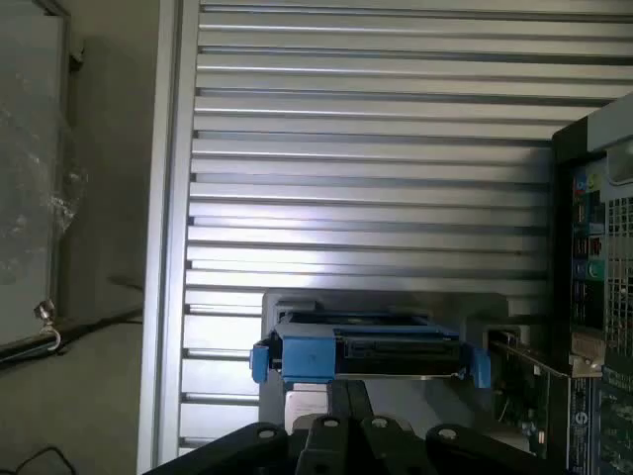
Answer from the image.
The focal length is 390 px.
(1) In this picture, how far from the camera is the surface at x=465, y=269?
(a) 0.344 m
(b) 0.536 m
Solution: (a)
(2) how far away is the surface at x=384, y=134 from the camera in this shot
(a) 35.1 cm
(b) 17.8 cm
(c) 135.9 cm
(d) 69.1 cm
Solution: (a)
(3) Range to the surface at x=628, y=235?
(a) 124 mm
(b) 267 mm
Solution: (b)
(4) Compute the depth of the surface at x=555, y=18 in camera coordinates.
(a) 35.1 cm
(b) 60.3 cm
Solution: (a)
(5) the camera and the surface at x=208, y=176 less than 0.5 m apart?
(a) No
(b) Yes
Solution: (b)
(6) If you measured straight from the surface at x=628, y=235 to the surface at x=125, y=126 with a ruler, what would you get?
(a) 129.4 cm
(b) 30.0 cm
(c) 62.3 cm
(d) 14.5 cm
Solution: (a)
